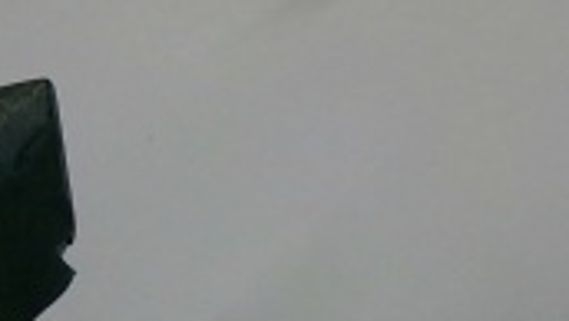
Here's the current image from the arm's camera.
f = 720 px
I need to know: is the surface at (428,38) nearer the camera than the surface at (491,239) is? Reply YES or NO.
NO
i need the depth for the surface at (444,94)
22.8 cm
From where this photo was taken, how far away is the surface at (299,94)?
24.8 cm
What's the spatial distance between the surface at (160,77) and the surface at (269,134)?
6.5 cm
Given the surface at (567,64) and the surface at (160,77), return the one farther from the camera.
The surface at (160,77)
